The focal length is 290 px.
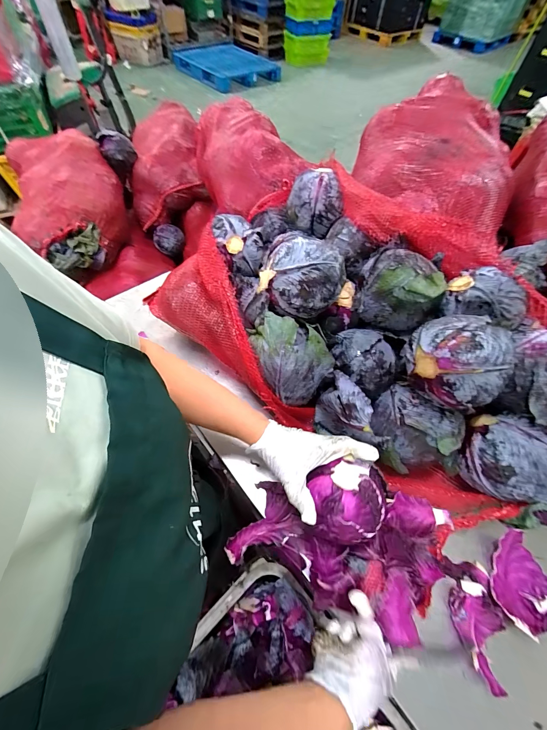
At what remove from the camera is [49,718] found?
0.14 meters

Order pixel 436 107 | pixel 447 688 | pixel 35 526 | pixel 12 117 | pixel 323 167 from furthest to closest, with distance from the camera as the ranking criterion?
pixel 12 117 > pixel 436 107 > pixel 323 167 > pixel 447 688 > pixel 35 526

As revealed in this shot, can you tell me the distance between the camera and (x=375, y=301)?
18.88 inches

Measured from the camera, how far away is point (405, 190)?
24.83 inches

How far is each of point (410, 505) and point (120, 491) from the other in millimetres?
391

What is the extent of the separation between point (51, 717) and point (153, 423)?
16.3 cm

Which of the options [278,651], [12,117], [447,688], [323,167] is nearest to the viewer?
[447,688]

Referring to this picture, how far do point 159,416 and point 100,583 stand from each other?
12.0 centimetres

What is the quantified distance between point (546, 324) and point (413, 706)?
21.06 inches

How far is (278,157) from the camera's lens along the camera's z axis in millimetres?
826

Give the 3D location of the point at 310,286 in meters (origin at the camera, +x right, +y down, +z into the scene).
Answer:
(0.056, -0.120, 0.444)

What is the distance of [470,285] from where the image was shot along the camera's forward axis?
1.486 feet

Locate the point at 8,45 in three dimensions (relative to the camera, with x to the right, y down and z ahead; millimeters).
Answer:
(-1187, -1431, 1307)

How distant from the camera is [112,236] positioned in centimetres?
104.2

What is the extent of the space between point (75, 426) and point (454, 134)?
3.192ft

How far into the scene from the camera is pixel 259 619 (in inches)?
22.95

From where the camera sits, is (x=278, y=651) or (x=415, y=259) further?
(x=278, y=651)

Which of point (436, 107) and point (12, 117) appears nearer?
point (436, 107)

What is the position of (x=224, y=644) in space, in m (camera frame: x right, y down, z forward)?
(-0.099, 0.563, 0.588)

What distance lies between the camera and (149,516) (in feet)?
0.72

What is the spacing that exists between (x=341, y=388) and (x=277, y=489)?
200mm

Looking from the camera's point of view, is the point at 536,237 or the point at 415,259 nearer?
the point at 415,259

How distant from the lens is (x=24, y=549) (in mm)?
155
